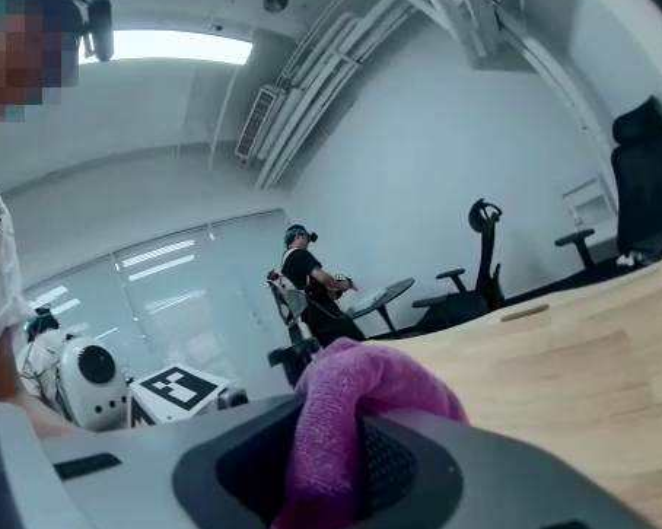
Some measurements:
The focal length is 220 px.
What's the depth of the purple cloth at 331,462 in this frame (meters)?
0.06
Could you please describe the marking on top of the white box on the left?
A black-and-white blocky square marker
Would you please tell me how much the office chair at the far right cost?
I'm sorry, but I can't tell the chair's price from the photo.
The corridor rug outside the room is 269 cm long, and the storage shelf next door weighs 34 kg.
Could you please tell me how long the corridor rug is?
The corridor rug is 269 cm long.
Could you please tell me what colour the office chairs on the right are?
Black
